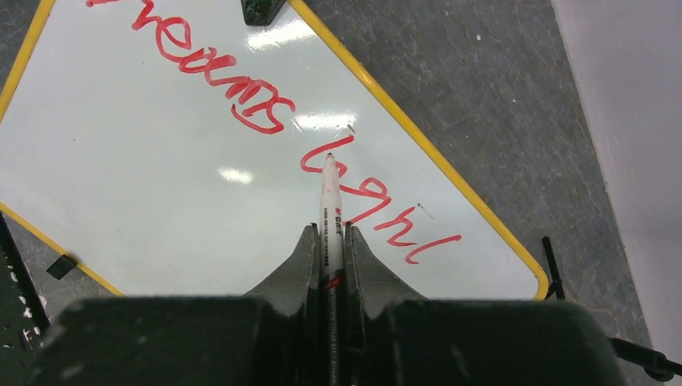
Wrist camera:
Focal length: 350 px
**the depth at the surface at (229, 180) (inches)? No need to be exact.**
9 inches.

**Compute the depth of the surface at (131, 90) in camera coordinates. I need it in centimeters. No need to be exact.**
21 centimeters.

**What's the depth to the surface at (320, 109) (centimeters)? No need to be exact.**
20 centimeters.

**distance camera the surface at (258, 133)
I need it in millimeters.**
213 millimeters.

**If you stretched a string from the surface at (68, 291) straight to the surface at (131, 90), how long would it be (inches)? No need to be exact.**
8 inches.

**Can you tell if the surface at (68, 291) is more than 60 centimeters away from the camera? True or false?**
False.

